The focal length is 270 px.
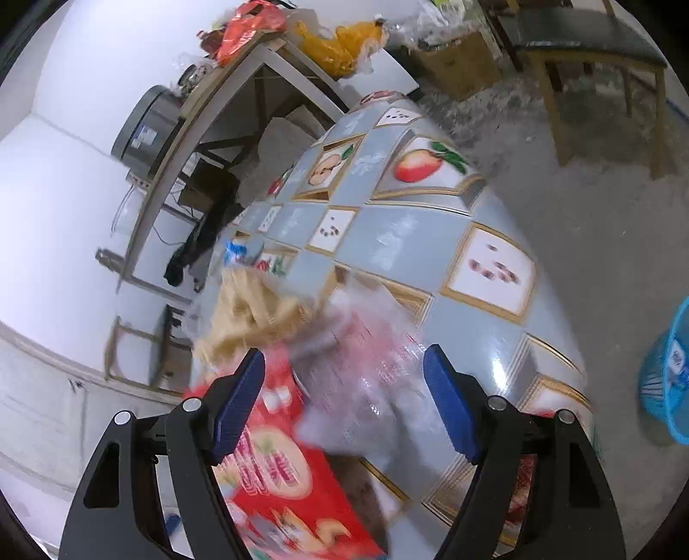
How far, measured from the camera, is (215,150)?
157.2 centimetres

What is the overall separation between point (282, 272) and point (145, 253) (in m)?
1.373

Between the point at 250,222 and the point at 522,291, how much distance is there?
0.542m

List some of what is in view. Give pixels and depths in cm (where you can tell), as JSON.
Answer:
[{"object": "cardboard box", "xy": [457, 65]}, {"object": "red bag", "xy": [276, 474], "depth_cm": 14.4}, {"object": "blue basket", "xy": [668, 371]}, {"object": "wooden chair", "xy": [594, 48]}]

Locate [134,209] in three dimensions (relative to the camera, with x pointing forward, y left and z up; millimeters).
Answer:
(887, 930, 337)

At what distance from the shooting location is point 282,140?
3.476 ft

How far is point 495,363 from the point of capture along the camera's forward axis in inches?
5.50

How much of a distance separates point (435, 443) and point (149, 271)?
5.333ft

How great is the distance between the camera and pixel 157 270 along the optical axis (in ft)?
4.220

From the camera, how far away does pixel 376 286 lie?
0.773ft

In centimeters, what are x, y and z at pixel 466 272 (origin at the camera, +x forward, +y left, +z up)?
(17.8, -9.1, 0.9)

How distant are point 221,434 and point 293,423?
3.86 inches

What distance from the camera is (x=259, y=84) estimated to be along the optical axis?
42.96 inches

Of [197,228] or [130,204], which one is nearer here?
[130,204]

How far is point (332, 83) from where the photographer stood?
2.822ft

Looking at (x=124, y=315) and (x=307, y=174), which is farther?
(x=124, y=315)

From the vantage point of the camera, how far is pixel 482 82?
0.791 meters

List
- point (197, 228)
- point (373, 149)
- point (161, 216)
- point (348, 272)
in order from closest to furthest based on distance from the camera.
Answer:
point (348, 272) → point (373, 149) → point (197, 228) → point (161, 216)
